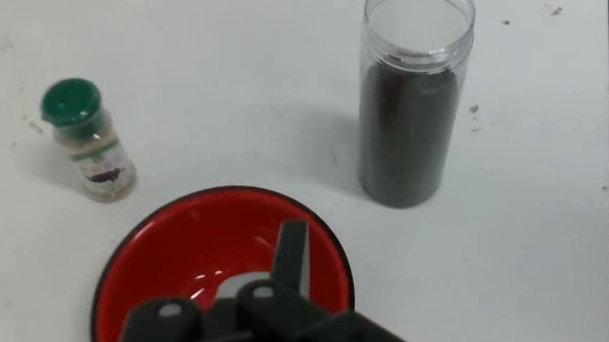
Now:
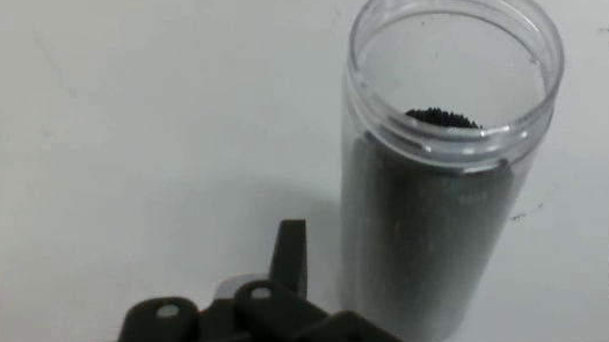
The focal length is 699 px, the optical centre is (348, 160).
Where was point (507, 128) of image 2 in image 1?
[443, 50]
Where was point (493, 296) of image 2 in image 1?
[457, 178]
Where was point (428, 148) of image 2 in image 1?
[404, 61]
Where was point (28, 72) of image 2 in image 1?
[144, 33]
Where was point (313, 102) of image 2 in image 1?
[340, 55]
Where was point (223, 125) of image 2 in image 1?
[279, 70]
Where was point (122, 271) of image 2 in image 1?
[217, 161]
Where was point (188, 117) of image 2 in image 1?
[255, 64]
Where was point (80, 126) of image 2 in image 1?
[183, 70]
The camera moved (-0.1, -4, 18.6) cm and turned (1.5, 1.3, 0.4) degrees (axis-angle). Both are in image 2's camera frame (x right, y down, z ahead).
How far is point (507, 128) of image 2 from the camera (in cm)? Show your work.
Same point in image 1: (443, 50)
Lens distortion: small
Without the rotation = (443, 50) rotated by (-1.5, -1.3, -0.4) degrees = (426, 68)
Shift in x = 426 - 507 = -81 px
Pixels from centre = 426 - 348 = 78 px
Depth = (focal length * move right - pixels from centre * move ahead) / shift = (699 * (-0.1) - 78 * 18.6) / (-81) = (-69.9 - 1450.8) / (-81) = -1520.7 / (-81) = 18.8 cm
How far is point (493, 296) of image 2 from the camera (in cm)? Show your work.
Same point in image 1: (457, 178)
Lens distortion: small
Without the rotation = (457, 178) rotated by (-1.5, -1.3, -0.4) degrees = (441, 196)
Shift in y = 196 - 296 = -100 px
Pixels from centre = 196 - 160 = 36 px
Depth = (focal length * move down - pixels from centre * move ahead) / shift = (699 * (-4) - 36 * 18.6) / (-100) = (-2796 - 669.6) / (-100) = -3465.6 / (-100) = 34.7 cm
